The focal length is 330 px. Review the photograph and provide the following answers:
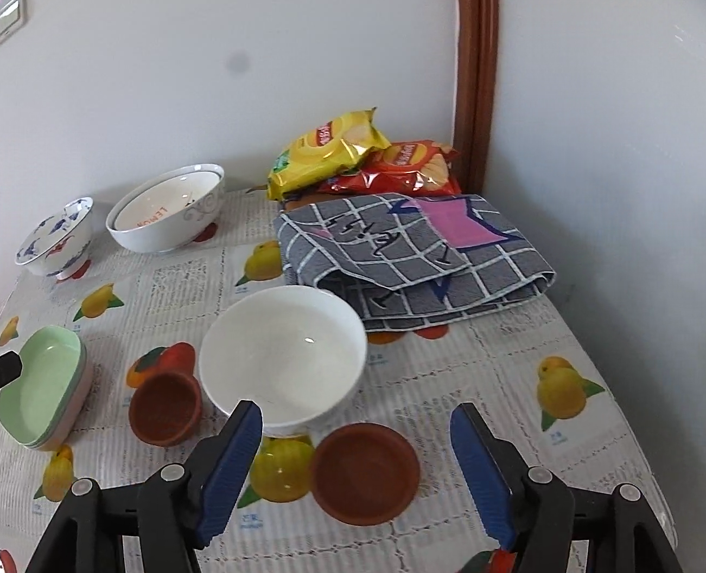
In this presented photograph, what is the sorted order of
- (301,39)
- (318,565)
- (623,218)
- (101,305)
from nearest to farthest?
1. (318,565)
2. (623,218)
3. (101,305)
4. (301,39)

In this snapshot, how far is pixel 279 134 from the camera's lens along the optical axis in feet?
1.741

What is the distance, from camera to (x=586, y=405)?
0.231m

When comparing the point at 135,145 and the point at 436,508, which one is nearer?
the point at 436,508

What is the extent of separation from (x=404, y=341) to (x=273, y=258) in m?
0.189

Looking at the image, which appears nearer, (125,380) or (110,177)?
(125,380)

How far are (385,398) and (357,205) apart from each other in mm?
225

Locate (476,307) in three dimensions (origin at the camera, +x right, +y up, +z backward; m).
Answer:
(0.118, -0.019, -0.307)

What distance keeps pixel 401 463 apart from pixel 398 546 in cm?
6.1

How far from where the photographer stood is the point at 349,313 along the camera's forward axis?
0.250 metres

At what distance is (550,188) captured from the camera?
0.435 meters

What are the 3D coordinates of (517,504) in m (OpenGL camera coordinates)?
(0.039, -0.050, -0.059)

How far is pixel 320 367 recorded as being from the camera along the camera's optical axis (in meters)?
0.255

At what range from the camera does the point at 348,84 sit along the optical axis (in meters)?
0.502

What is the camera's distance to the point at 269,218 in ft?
1.532

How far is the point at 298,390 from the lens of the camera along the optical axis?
0.257 m

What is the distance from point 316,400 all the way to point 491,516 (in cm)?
19.6

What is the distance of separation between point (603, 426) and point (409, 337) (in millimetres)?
202

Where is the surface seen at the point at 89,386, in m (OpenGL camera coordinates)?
(-0.272, -0.094, -0.253)

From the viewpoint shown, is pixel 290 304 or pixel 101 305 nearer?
pixel 290 304

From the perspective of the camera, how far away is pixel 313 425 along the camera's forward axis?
19.5 cm

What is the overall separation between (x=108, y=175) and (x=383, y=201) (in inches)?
19.78

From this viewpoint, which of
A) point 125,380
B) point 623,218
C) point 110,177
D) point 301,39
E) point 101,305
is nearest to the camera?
point 125,380
